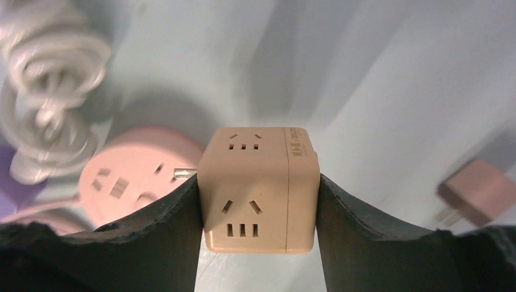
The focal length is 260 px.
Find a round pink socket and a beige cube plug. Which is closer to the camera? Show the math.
Round pink socket: pixel (131, 173), depth ≈ 18.5 cm
Beige cube plug: pixel (258, 188), depth ≈ 12.4 cm
Comparison: 12.4 < 18.5
Closer: beige cube plug
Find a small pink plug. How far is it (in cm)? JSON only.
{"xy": [477, 191], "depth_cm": 20.4}
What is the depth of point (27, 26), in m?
0.128
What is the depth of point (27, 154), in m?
0.158
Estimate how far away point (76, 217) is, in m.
0.240
